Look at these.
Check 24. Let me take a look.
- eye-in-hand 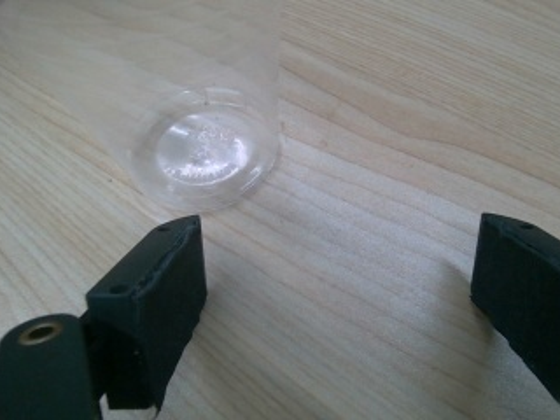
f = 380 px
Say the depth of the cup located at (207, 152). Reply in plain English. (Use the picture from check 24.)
About 5.0 in.
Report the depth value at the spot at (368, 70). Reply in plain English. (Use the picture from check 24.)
It's roughly 5.7 in from the lens.
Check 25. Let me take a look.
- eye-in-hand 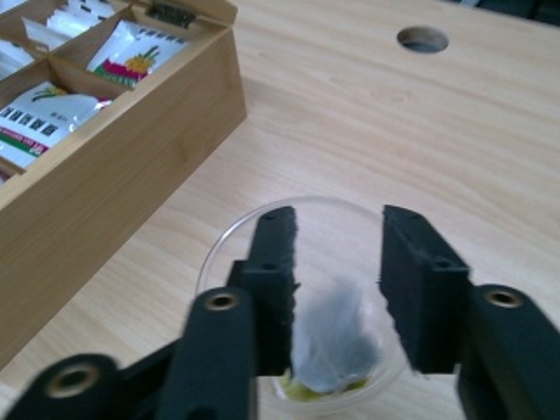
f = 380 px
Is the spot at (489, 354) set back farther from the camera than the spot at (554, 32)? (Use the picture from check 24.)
no
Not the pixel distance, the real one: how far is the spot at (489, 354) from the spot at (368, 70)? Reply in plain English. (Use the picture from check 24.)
It comes to 4.2 in.
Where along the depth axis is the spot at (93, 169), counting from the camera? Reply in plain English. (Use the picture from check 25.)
The depth is 7.9 in.
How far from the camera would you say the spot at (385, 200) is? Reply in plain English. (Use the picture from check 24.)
Around 4.6 in.
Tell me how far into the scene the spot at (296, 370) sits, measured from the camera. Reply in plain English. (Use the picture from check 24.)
3.7 in.
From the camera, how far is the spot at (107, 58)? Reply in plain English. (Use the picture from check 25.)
About 10.1 in from the camera.
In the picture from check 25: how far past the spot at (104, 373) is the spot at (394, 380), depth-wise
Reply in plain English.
About 5.0 in further away.
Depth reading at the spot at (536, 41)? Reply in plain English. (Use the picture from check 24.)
The depth is 5.8 in.
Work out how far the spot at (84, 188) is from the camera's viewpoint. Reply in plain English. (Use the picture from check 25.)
Its depth is about 7.9 in.
